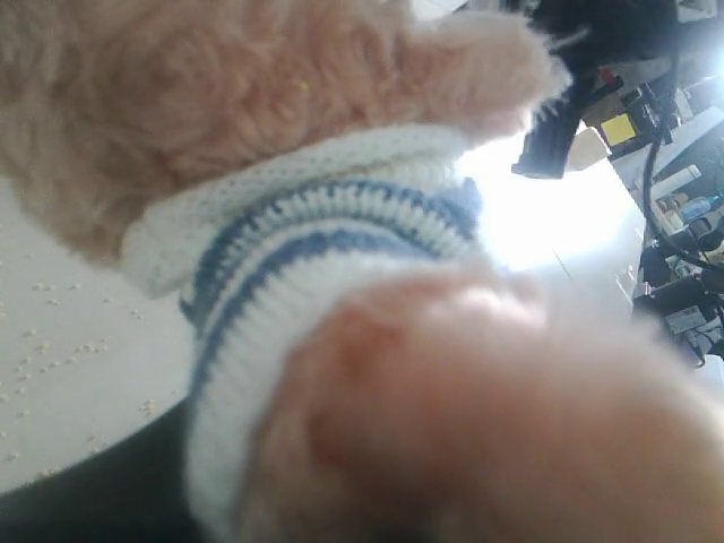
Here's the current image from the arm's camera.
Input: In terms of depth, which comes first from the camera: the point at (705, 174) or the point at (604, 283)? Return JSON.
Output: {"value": "point at (604, 283)"}
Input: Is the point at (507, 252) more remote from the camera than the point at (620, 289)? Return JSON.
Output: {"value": false}
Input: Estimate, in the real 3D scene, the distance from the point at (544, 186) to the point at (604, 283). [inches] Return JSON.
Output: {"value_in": 8.1}
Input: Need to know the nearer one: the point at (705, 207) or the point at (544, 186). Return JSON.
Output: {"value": "point at (544, 186)"}
